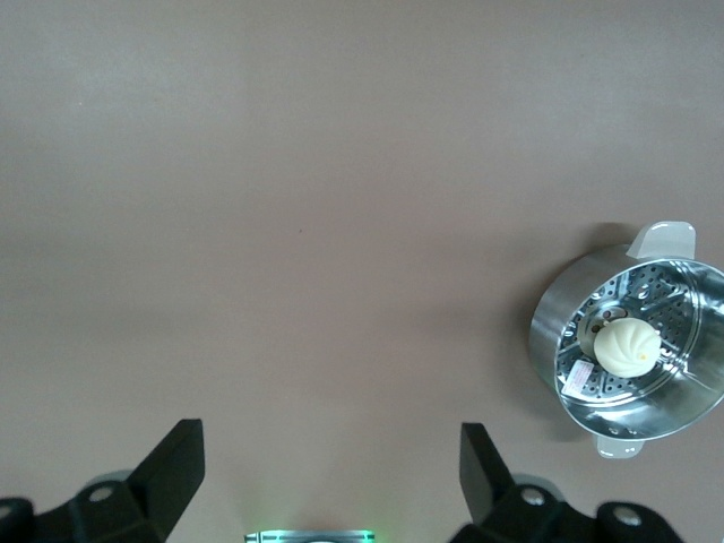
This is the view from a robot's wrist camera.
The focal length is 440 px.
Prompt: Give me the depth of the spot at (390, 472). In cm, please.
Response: 63.9

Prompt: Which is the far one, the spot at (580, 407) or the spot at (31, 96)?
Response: spot at (580, 407)

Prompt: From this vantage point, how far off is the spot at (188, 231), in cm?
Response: 52.4

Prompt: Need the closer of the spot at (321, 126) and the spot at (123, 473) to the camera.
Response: spot at (321, 126)

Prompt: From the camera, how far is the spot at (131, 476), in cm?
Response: 11.3

